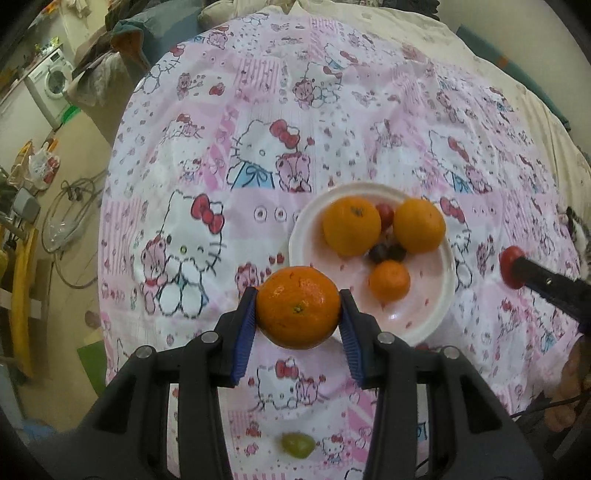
larger camera distance the spot at (450,140) or the spot at (280,247): The spot at (450,140).
larger camera distance the spot at (316,338) or the spot at (273,165): The spot at (273,165).
distance the spot at (219,168) to the spot at (280,247): 4.9 inches.
depth of the spot at (173,189): 9.2 inches.
the spot at (219,168) z-depth: 10.3 inches.
the spot at (277,200) depth value: 10.1 inches.
est. distance the spot at (316,338) to the spot at (173,189): 9.0 inches.
